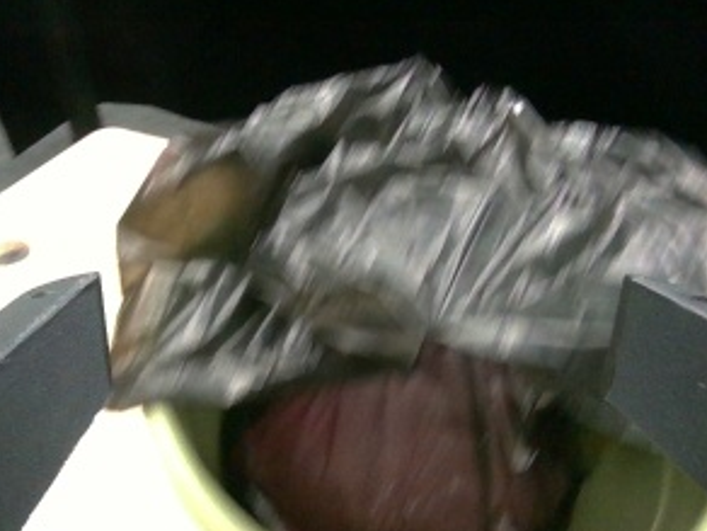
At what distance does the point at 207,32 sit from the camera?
1.65 metres

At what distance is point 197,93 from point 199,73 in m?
0.08

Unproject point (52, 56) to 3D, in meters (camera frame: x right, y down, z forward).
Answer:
(-0.839, -0.580, 1.382)

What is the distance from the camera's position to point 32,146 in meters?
1.78

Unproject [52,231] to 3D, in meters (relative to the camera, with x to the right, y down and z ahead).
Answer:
(-0.319, -0.036, 0.530)

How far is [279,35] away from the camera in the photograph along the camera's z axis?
1.42m

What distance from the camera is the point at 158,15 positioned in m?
1.68

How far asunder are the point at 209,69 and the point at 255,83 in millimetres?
198

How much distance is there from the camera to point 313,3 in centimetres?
124.8

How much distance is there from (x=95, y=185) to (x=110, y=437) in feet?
1.13

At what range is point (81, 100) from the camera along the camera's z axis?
147.1 cm

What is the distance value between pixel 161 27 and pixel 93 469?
1.71 meters

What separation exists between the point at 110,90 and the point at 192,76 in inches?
17.33

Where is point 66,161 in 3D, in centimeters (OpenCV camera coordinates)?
(-36.2, -13.1, 63.0)

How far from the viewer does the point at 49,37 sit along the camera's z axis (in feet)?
4.36

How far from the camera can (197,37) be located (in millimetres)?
1677

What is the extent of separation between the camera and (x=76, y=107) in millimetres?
1478
